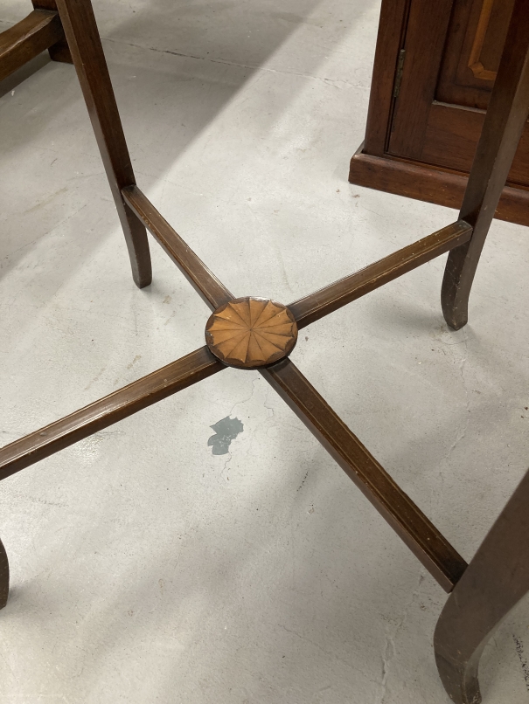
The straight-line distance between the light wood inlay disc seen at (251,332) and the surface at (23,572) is 1.3 ft.
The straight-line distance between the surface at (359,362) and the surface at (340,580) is 1.2 ft.
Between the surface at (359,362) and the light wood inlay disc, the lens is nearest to the light wood inlay disc.
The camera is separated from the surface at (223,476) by 4.2 ft.
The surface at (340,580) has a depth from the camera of 3.9 ft.
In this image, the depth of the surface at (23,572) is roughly 3.9 ft.
